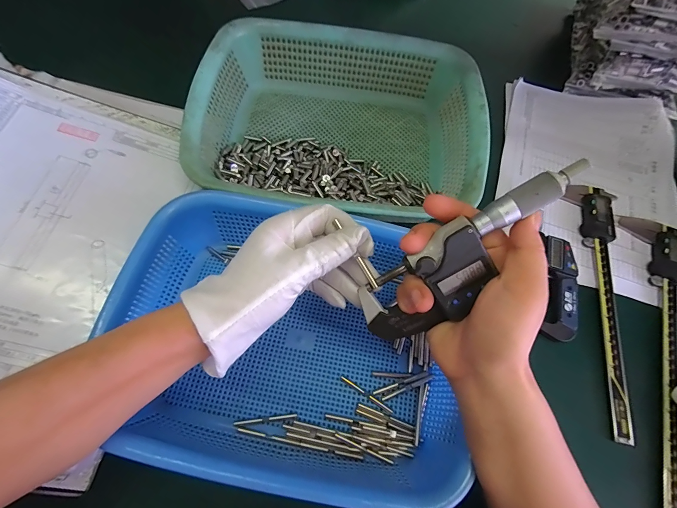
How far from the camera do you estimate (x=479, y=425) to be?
0.665 feet

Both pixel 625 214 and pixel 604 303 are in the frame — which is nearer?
pixel 604 303

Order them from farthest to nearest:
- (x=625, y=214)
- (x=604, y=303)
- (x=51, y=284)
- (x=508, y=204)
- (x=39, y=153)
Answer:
(x=625, y=214), (x=604, y=303), (x=39, y=153), (x=51, y=284), (x=508, y=204)

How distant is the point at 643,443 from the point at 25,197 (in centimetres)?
59.5

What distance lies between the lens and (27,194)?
288mm

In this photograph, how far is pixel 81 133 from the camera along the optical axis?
0.318 m

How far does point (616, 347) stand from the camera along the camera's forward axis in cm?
32.8

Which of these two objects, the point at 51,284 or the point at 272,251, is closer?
the point at 272,251

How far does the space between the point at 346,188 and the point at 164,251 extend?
0.623ft

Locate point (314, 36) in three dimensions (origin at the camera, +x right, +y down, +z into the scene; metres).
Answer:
(-0.028, -0.248, 0.372)

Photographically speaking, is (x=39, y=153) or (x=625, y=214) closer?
(x=39, y=153)

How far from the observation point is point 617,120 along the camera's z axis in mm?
440

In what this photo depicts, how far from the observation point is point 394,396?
29.6 centimetres

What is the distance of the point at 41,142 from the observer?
0.998 ft

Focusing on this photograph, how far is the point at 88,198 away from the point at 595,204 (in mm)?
543

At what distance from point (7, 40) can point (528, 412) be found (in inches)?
39.08

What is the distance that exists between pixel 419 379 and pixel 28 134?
1.402ft

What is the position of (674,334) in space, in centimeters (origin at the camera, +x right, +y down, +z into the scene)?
(34.3, 8.2, 33.4)

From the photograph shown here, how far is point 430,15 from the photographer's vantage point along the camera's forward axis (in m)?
0.575

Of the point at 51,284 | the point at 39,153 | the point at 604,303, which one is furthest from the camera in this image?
the point at 604,303

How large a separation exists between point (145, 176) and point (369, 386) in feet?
0.978

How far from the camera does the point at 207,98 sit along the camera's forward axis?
0.338m

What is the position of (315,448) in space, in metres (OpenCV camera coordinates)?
(-0.020, 0.164, 0.275)
